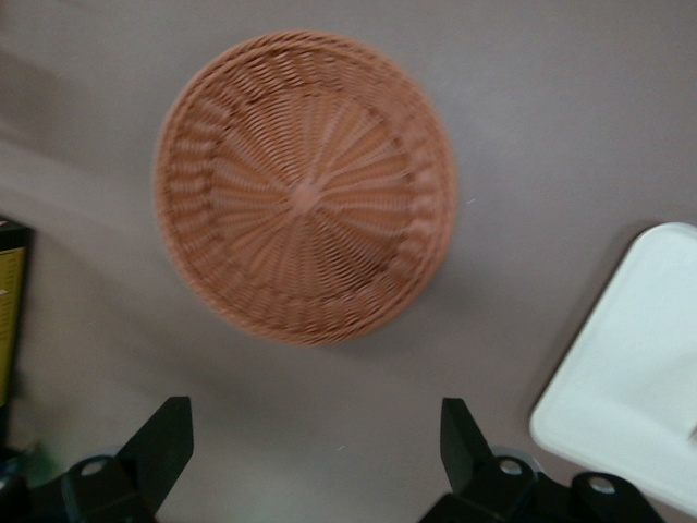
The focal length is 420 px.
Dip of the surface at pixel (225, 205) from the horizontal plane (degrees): 6
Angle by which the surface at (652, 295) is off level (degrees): 0
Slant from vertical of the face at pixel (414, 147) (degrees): 39
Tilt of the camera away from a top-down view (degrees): 15
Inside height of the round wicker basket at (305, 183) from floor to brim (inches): 1.8
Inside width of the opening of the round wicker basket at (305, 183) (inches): 10.8
